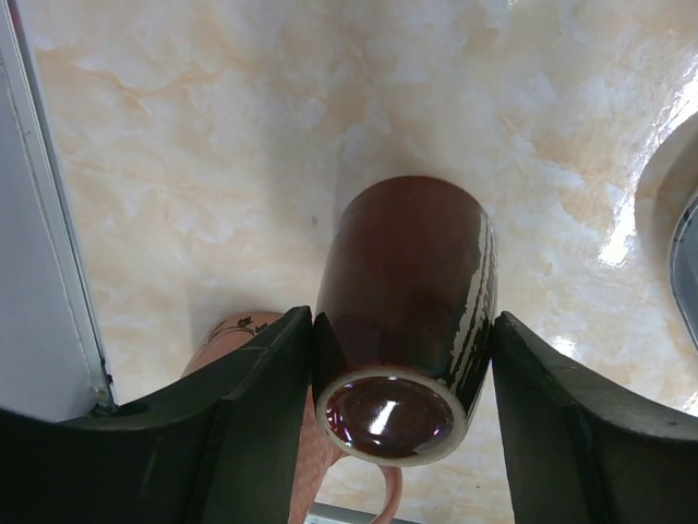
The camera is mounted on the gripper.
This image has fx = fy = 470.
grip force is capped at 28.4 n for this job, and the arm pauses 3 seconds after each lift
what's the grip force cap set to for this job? 28.4 n
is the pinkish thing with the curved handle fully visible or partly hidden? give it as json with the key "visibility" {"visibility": "partly hidden"}
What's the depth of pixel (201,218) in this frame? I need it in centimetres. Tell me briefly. About 20.8 cm from the camera.
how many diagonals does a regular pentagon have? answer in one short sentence a regular pentagon has five diagonals.
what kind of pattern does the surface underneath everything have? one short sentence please it has a marbled pattern in cream and tan.
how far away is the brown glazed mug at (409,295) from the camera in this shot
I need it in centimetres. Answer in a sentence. It's roughly 12.8 cm from the lens.
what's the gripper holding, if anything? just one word cup
